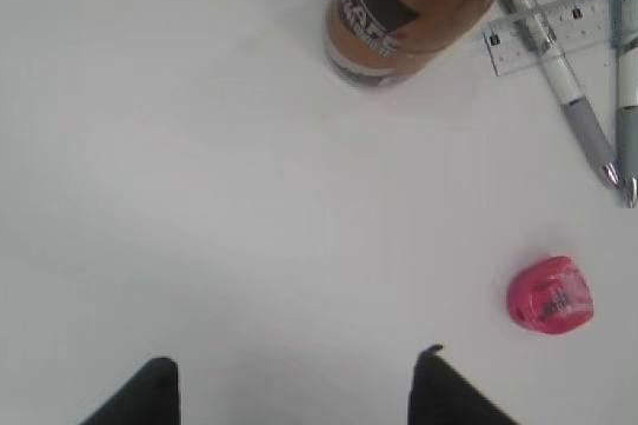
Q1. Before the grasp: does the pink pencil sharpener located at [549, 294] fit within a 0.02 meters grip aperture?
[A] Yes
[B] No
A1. [B] No

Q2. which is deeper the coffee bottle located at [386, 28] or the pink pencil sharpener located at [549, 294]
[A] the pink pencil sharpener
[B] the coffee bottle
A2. [A] the pink pencil sharpener

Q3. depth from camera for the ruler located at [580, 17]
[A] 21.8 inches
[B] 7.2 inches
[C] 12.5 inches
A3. [C] 12.5 inches

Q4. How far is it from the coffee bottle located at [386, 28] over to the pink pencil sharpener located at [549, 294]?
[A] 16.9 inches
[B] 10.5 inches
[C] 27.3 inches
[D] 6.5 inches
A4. [D] 6.5 inches

